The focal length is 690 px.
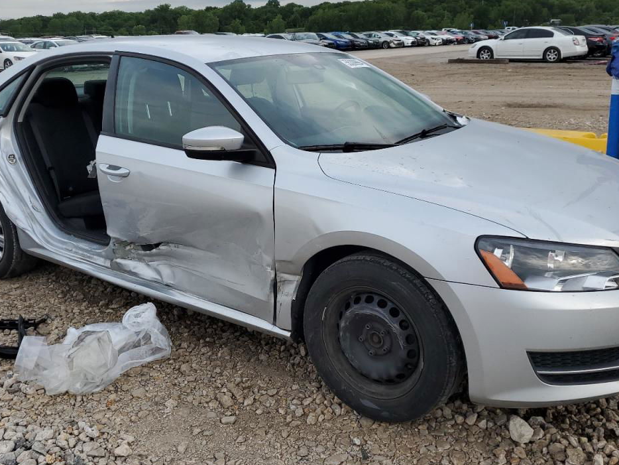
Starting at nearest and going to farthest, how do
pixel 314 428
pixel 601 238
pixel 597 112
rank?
pixel 601 238 → pixel 314 428 → pixel 597 112

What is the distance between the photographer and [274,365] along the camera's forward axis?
3.66 m

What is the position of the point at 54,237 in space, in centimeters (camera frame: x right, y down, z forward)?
(-161, 3, 435)

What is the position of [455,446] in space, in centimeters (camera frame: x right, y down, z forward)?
(63, 92, 297)

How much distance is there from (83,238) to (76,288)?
23.9 inches

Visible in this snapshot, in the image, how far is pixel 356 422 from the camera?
10.3 ft

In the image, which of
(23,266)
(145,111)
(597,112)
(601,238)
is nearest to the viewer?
(601,238)

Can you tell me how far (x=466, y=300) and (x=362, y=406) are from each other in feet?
2.47

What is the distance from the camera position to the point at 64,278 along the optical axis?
491cm

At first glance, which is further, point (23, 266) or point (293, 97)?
point (23, 266)

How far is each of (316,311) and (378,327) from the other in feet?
1.03

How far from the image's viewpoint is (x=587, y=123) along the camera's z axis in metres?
11.4

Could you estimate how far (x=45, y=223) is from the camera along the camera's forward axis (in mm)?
4428

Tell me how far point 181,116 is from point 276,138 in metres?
0.67

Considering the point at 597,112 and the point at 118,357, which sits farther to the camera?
the point at 597,112

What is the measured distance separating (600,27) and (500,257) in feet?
114

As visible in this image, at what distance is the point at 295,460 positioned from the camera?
2924 millimetres

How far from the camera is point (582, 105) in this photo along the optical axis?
13.7 metres

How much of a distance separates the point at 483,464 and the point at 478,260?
895mm

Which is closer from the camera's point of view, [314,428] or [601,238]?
[601,238]

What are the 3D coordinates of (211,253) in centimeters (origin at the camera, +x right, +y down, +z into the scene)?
(-49, 10, 345)

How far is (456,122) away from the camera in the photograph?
406cm

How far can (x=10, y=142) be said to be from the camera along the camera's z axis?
454 centimetres
